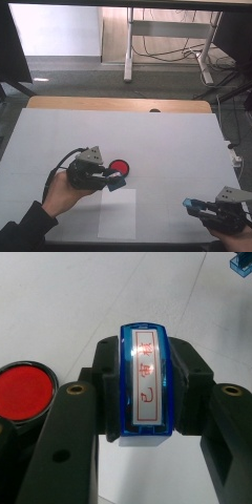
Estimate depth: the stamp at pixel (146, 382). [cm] About 9.2cm
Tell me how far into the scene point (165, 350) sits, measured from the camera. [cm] About 9.6cm
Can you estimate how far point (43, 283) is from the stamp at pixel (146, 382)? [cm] About 27.4cm
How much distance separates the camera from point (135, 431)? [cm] About 9.3cm
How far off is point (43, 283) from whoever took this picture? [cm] About 30.3cm
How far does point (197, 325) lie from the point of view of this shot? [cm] About 30.5cm
